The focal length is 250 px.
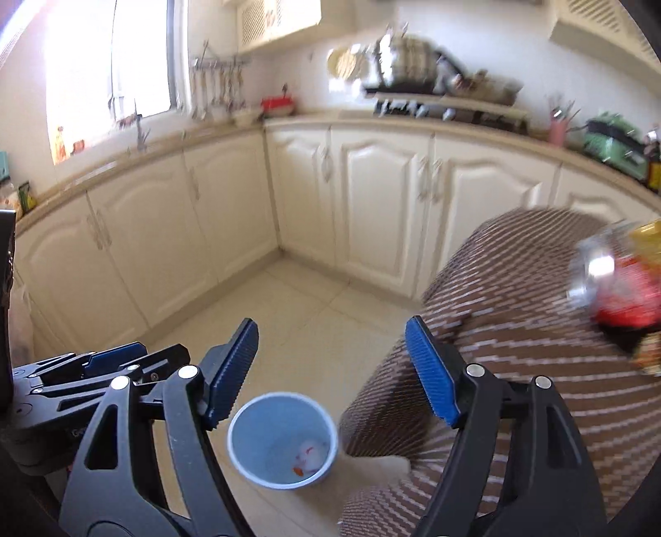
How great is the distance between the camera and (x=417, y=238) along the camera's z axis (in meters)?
0.879

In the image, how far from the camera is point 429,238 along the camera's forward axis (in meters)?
0.846

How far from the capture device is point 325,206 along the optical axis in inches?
43.04

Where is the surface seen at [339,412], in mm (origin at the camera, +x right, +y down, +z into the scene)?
(24, 510, 707)

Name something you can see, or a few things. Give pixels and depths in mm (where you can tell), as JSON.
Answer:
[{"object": "cloth-covered table", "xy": [517, 351]}, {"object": "bin", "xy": [283, 442], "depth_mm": 586}, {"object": "floor", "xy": [314, 331], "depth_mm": 1021}]

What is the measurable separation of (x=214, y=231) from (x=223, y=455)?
914mm

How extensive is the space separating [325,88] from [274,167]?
2.304 feet

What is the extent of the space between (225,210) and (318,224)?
440 millimetres

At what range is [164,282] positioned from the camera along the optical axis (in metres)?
0.921

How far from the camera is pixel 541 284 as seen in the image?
15.5 cm

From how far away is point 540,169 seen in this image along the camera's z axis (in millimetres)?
494

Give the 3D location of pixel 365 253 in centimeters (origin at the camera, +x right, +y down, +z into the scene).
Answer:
(14.2, -0.3, 107.8)

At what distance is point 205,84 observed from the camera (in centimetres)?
119.4

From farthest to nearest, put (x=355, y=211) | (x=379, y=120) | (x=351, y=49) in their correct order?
(x=351, y=49), (x=355, y=211), (x=379, y=120)

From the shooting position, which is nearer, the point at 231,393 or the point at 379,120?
the point at 231,393

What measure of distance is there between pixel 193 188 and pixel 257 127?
0.420m

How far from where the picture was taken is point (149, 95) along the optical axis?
40.63 inches

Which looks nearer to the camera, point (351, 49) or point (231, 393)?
point (231, 393)
